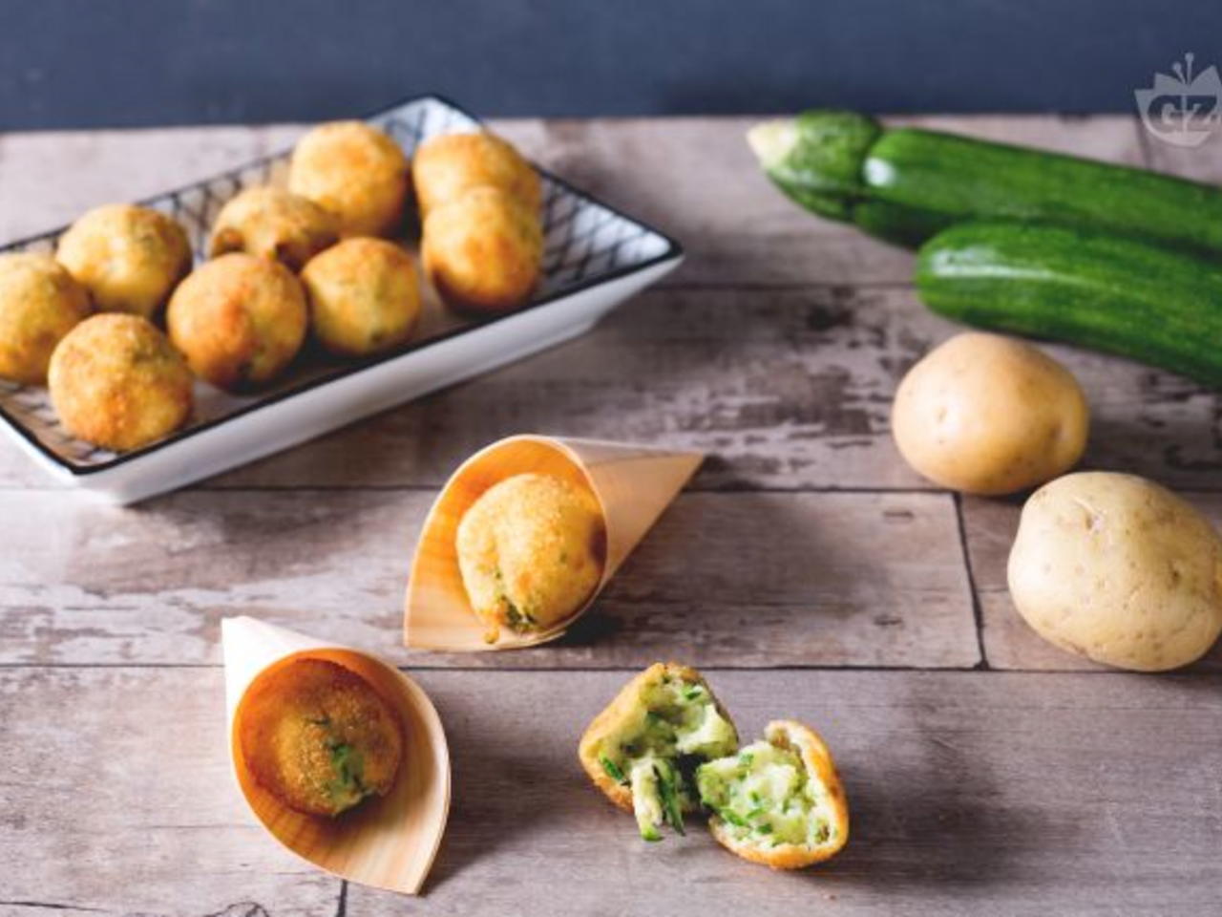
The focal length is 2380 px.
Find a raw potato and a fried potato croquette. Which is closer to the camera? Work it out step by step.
Raw potato: pixel (989, 415), depth ~ 66.6 cm
Fried potato croquette: pixel (657, 745), depth ~ 59.3 cm
Comparison: 59.3 < 66.6
Closer: fried potato croquette
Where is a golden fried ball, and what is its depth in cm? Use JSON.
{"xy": [531, 551], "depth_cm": 62.8}
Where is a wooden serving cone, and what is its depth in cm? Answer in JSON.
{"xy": [570, 459], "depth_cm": 65.8}
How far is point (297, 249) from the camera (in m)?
0.718
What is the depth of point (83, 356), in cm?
66.4
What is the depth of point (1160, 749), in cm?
61.4
